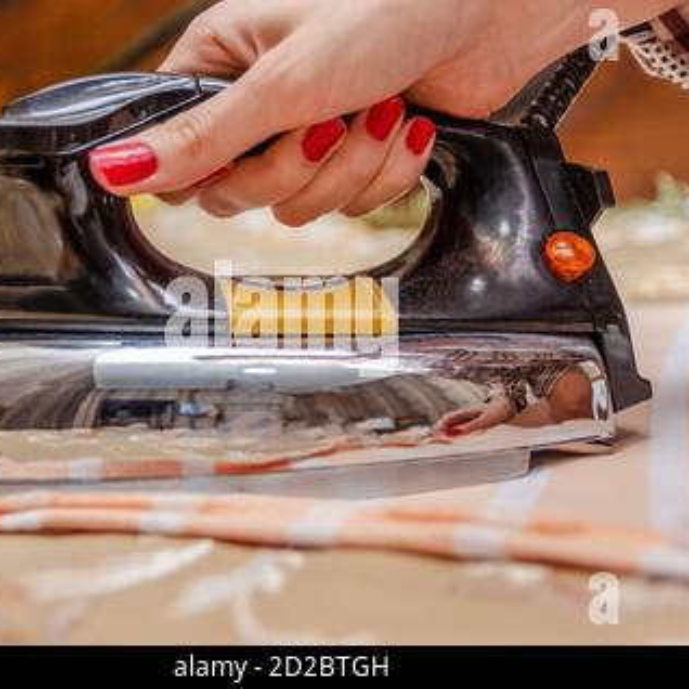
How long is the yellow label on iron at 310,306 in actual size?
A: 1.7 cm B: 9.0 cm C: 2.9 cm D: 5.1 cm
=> D: 5.1 cm
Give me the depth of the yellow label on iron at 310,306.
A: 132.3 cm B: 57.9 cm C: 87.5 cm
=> B: 57.9 cm
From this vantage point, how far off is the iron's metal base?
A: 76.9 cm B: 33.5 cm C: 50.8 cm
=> C: 50.8 cm
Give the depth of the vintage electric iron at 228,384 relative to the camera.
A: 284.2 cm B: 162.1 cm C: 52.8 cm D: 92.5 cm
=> C: 52.8 cm
